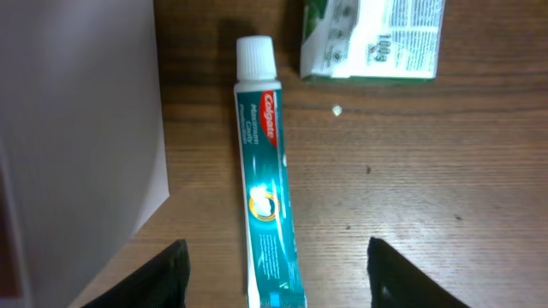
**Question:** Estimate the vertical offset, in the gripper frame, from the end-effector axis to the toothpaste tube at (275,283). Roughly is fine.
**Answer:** 2 inches down.

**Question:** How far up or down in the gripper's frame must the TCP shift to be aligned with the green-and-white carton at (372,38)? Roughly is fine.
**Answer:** 3 inches up.

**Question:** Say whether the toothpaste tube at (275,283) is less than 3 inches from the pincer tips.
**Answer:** Yep.

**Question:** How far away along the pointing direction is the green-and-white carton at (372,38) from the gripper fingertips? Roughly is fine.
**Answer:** 2 inches.

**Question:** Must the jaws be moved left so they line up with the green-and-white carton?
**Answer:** Nope.

